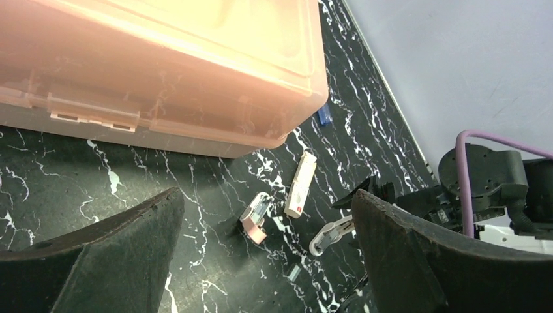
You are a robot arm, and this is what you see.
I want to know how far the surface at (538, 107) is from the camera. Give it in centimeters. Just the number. 63.5
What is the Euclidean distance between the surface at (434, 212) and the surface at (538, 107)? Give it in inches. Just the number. 21.2
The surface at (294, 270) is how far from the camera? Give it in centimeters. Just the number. 45.2
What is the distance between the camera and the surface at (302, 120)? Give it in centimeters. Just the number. 31.1
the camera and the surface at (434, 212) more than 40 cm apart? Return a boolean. false
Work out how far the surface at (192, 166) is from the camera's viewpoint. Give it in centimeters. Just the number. 40.7
